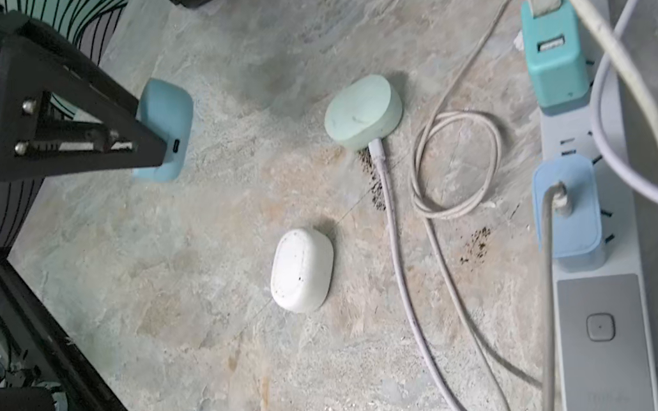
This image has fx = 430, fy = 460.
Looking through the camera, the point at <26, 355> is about 53.3 cm away.
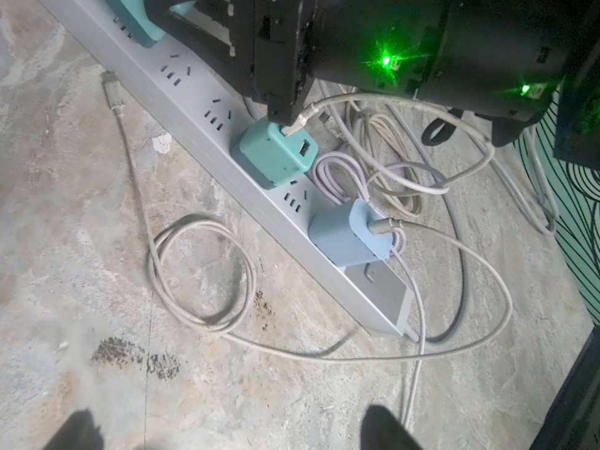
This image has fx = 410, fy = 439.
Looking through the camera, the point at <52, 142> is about 23.8 cm away.
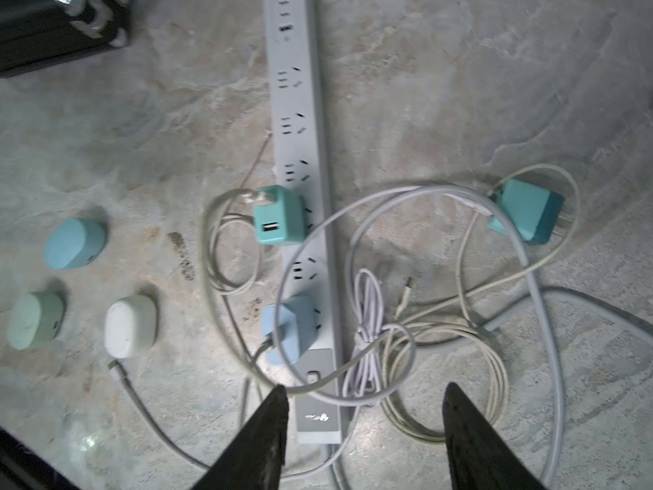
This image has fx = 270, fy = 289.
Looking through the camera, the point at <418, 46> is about 26.0 cm away.
